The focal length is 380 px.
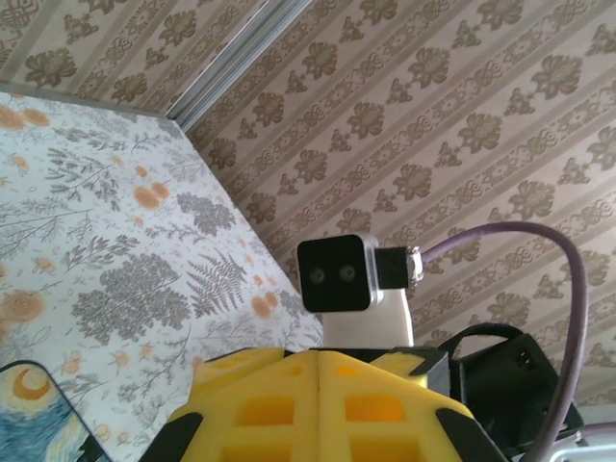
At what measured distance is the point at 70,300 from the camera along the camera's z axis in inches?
14.13

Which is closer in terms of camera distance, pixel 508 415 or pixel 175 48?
pixel 508 415

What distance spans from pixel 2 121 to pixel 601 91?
81.0 centimetres

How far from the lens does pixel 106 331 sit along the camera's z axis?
0.369 metres

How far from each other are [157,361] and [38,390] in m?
0.169

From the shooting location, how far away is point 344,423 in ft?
0.199

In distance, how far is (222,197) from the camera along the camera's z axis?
2.348 feet

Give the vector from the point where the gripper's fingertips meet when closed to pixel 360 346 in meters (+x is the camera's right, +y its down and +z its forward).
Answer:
(0.024, 0.027, 0.106)

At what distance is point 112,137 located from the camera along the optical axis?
0.559m

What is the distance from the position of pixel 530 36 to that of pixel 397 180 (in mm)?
303

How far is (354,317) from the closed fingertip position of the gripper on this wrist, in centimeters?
11.0

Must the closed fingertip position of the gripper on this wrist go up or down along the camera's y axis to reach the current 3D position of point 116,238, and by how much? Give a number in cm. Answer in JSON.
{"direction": "up", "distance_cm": 2.6}

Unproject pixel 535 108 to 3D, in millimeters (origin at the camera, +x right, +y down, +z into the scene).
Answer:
(360, -198, 596)

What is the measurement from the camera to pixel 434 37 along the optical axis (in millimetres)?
626

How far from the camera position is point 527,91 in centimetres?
59.6

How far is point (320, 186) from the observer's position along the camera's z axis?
72.8 centimetres

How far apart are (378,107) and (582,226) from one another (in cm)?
39.1

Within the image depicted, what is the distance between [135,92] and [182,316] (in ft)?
1.412

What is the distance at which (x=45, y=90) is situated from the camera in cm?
51.8

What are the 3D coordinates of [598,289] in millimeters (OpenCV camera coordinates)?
(471, 95, 609)

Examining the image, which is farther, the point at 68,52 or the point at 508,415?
the point at 68,52

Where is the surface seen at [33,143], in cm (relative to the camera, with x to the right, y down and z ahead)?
(-32.7, -10.3, 43.6)

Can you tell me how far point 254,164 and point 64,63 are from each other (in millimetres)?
351

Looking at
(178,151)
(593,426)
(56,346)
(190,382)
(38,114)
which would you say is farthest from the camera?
(178,151)

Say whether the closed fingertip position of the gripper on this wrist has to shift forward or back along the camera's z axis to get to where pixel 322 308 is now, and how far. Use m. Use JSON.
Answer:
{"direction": "forward", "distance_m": 0.106}

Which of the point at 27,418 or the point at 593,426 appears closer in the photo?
the point at 27,418

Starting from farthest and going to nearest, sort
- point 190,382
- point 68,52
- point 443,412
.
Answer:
point 68,52 → point 190,382 → point 443,412
